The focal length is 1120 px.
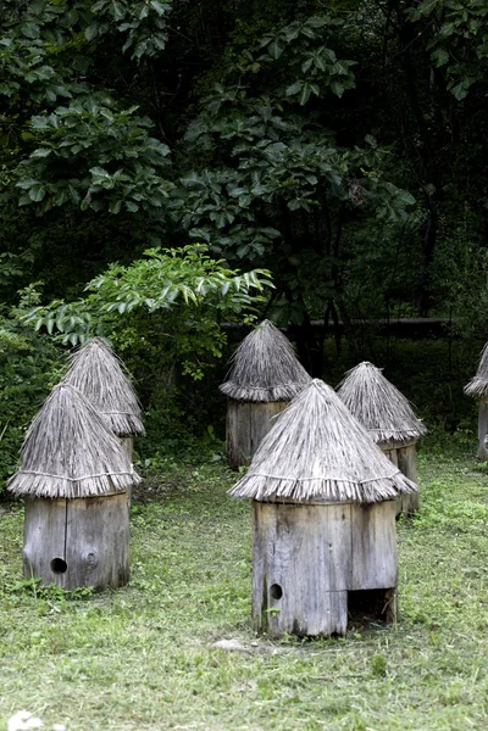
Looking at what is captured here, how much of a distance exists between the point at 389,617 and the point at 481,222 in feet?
33.8

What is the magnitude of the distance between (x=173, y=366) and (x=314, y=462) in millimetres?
6161

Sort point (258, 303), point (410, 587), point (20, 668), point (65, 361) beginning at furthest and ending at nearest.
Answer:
point (258, 303) → point (65, 361) → point (410, 587) → point (20, 668)

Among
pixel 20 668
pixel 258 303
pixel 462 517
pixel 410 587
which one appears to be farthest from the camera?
pixel 258 303

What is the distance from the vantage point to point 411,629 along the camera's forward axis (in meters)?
6.64

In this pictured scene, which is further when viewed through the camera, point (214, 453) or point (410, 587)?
point (214, 453)

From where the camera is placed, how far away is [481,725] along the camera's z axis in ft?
16.8

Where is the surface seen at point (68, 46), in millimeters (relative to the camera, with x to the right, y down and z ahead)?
(-2076, -3783, 13312)

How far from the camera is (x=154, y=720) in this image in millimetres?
5230

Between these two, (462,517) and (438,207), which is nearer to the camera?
(462,517)

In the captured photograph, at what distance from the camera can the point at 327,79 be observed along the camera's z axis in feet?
42.1

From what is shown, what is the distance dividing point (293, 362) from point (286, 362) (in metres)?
0.09

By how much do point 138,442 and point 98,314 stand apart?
103 inches

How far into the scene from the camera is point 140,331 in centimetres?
1075

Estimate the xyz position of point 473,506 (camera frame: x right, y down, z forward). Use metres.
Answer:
(2.05, 1.26, 10.00)

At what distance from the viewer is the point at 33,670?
5902 mm

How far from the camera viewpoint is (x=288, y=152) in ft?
41.5

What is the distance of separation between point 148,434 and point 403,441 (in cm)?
435

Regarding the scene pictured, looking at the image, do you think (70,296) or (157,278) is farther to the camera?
(70,296)

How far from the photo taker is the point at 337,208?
16328 millimetres

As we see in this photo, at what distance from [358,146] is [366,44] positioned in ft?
6.60

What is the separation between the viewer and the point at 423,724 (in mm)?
5148

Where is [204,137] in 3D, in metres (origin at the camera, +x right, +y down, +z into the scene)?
(-0.46, -2.67, 13.12)
